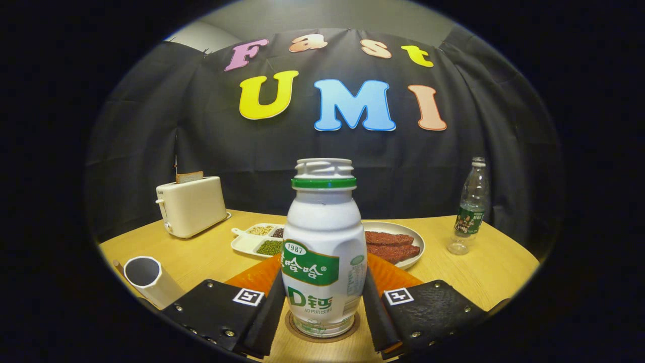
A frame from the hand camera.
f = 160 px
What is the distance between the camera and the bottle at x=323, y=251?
About 3.2 inches
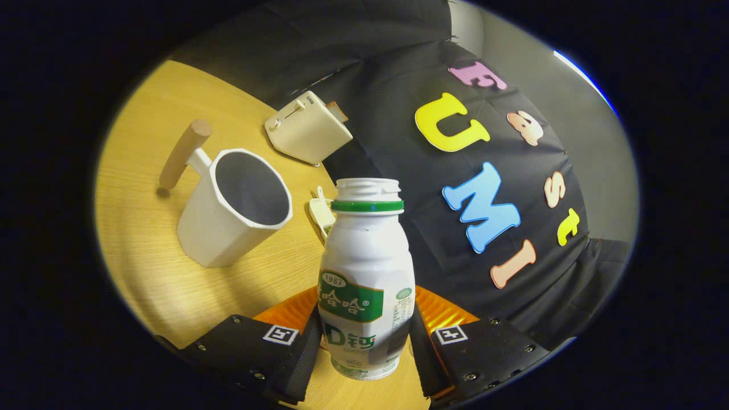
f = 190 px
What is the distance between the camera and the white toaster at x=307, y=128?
About 14.5 inches
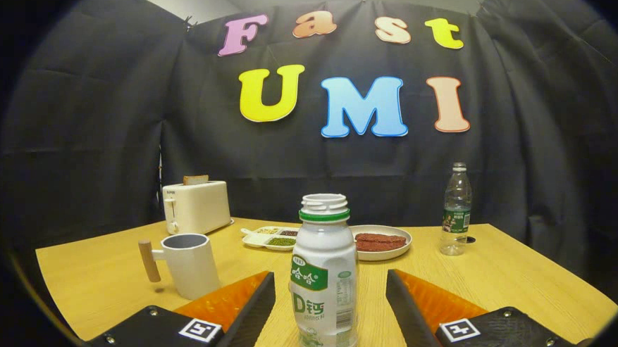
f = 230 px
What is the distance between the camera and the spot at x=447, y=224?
About 16.6 inches
